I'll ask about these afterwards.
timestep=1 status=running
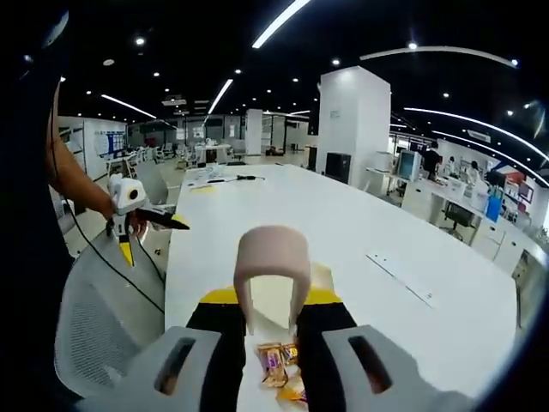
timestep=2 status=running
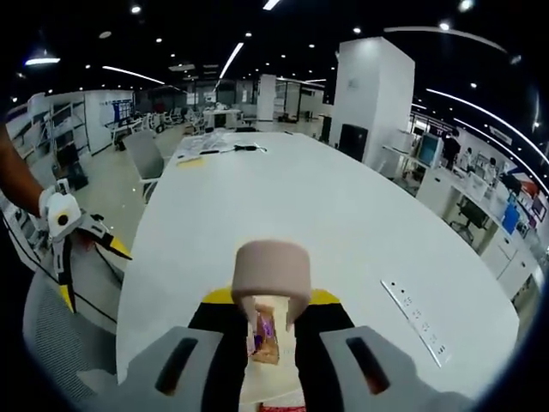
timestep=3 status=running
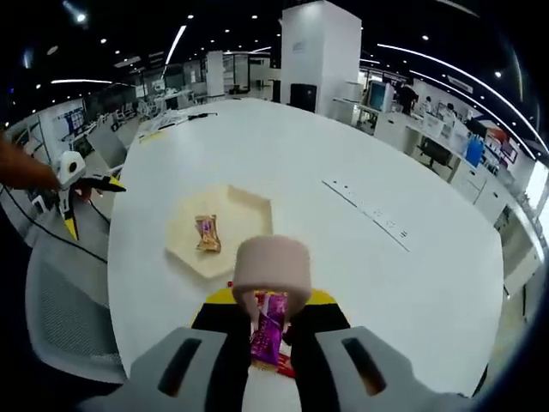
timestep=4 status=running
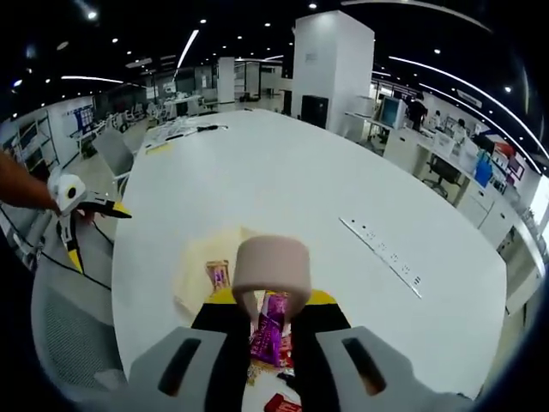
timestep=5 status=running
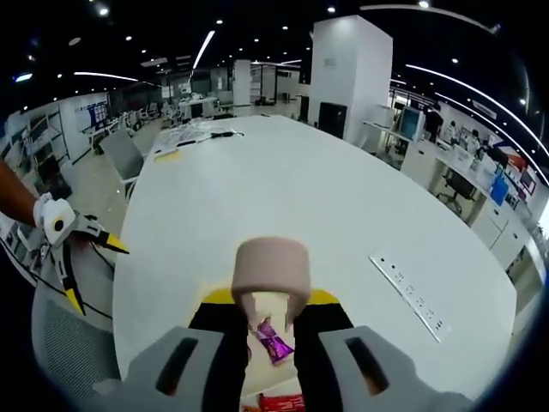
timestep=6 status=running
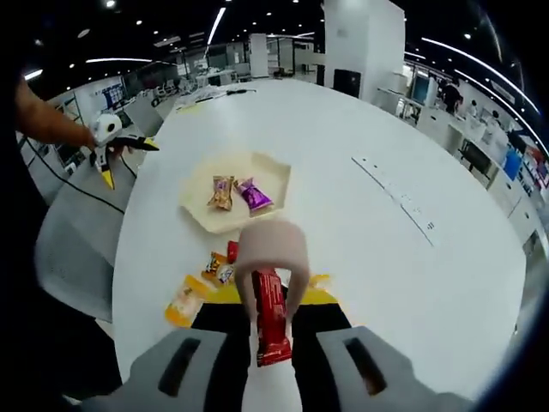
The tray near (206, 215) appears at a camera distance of 31 centimeters.
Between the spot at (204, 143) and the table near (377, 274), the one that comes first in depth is the table near (377, 274).
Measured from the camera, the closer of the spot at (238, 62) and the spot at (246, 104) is the spot at (246, 104).
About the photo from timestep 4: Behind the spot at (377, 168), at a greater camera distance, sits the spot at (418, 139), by 85 centimeters.
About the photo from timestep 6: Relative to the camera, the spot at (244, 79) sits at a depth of 515 centimeters.
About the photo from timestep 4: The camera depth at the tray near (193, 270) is 30 centimeters.
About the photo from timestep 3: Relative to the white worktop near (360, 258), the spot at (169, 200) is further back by 11 centimeters.
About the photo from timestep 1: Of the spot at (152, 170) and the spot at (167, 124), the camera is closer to the spot at (152, 170).
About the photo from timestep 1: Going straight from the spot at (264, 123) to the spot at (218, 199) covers 625 centimeters.
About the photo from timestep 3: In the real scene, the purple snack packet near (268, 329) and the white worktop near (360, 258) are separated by 28 centimeters, point to point.
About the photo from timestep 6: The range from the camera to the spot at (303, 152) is 45 centimeters.
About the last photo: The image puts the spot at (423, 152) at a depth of 47 centimeters.
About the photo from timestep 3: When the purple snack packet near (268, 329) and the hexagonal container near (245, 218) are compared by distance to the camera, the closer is the purple snack packet.
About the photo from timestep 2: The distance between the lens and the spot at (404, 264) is 39 centimeters.
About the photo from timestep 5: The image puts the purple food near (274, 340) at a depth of 22 centimeters.
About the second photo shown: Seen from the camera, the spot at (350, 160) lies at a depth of 114 centimeters.
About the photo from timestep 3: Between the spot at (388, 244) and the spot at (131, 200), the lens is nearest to the spot at (388, 244).
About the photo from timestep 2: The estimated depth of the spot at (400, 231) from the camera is 51 centimeters.
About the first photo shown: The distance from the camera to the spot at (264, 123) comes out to 634 centimeters.
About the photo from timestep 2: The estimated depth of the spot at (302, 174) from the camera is 84 centimeters.
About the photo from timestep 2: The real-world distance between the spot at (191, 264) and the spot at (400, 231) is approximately 64 centimeters.
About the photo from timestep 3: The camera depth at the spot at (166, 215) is 38 centimeters.
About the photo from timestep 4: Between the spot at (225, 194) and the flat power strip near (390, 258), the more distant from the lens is the spot at (225, 194).
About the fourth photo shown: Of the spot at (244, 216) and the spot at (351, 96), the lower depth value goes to the spot at (244, 216).
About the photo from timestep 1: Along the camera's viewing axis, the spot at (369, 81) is 227 centimeters out.
